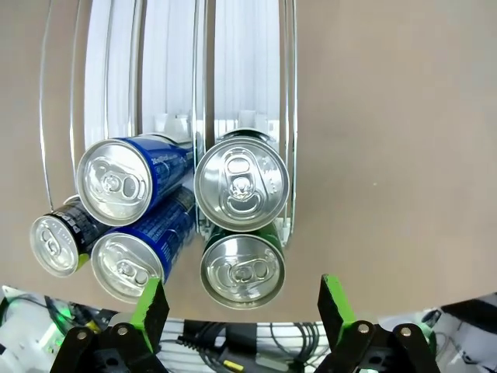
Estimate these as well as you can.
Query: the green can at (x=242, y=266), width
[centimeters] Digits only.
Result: 4.9
